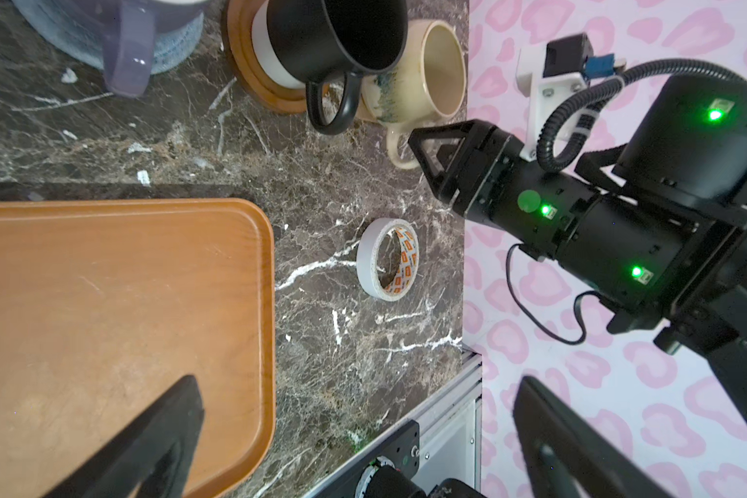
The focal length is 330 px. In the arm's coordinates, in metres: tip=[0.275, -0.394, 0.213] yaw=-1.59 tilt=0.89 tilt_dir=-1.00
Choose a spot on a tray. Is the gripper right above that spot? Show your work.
Tray: pixel (64, 306)
Spot straight below the gripper: (147, 282)
Offset right in the picture ~ -0.044 m
Offset up in the picture ~ -0.007 m
Picture right, in the arm's axes = (cos(yaw), sin(yaw)) = (cos(-1.59), sin(-1.59)) = (-0.019, -1.000)
Picture up, in the arm's axes = (-sin(yaw), cos(yaw)) = (1.000, -0.019)
Move = offset right * picture right + offset up * picture up = -0.044 * (-0.019, -1.000) + (-0.007) * (1.000, -0.019) = (-0.006, 0.044) m
New position = tip + move = (0.275, -0.394) + (-0.006, 0.044) = (0.269, -0.350) m
Distance to move = sqrt((-0.006)**2 + 0.044**2) = 0.044 m
Lined up (within 0.02 m)? 0.044 >= 0.02, so no
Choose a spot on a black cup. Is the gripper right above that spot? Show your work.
Black cup: pixel (342, 6)
Spot straight below the gripper: (147, 282)
Offset right in the picture ~ 0.124 m
Offset up in the picture ~ 0.201 m
Picture right, in the arm's axes = (cos(yaw), sin(yaw)) = (cos(-1.59), sin(-1.59)) = (-0.019, -1.000)
Picture up, in the arm's axes = (-sin(yaw), cos(yaw)) = (1.000, -0.019)
Move = offset right * picture right + offset up * picture up = 0.124 * (-0.019, -1.000) + 0.201 * (1.000, -0.019) = (0.199, -0.128) m
New position = tip + move = (0.275, -0.394) + (0.199, -0.128) = (0.474, -0.522) m
Distance to move = sqrt(0.199**2 + (-0.128)**2) = 0.237 m
Lined up (within 0.02 m)? 0.237 >= 0.02, so no
